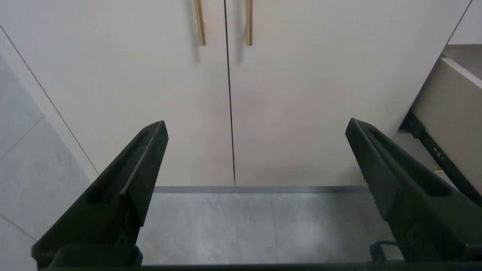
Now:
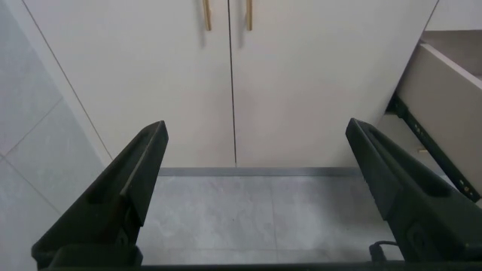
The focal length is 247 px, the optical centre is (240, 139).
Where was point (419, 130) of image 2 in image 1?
[438, 154]
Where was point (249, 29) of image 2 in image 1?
[249, 44]
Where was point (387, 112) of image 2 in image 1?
[401, 130]
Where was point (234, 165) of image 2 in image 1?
[233, 183]
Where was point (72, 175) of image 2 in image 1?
[55, 199]
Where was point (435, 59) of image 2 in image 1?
[460, 76]
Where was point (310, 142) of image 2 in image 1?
[315, 161]
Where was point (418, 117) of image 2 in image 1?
[437, 139]
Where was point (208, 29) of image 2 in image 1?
[203, 44]
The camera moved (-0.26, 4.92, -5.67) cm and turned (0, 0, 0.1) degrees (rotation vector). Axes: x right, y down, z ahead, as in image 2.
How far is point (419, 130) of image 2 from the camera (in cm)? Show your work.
Same point in image 1: (438, 154)
Lens distortion: small
Without the rotation = (438, 154) rotated by (0, 0, -0.1) degrees = (438, 154)
Shift in y = 154 - 130 = 24 px
Pixels from centre = 154 - 139 = 15 px
Depth = (focal length * move down - pixels from centre * move ahead) / shift = (247 * 4.92 - 15 * (-5.67)) / 24 = (1215.24 - (-85.05)) / 24 = 1300.29 / 24 = 54.2 cm
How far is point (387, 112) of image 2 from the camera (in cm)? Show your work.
Same point in image 1: (401, 130)
Lens distortion: small
Without the rotation = (401, 130) rotated by (0, 0, -0.1) degrees = (401, 130)
Shift in y = 130 - 112 = 18 px
Pixels from centre = 130 - 139 = -9 px
Depth = (focal length * move down - pixels from centre * move ahead) / shift = (247 * 4.92 - (-9) * (-5.67)) / 18 = (1215.24 - 51.03) / 18 = 1164.21 / 18 = 64.7 cm
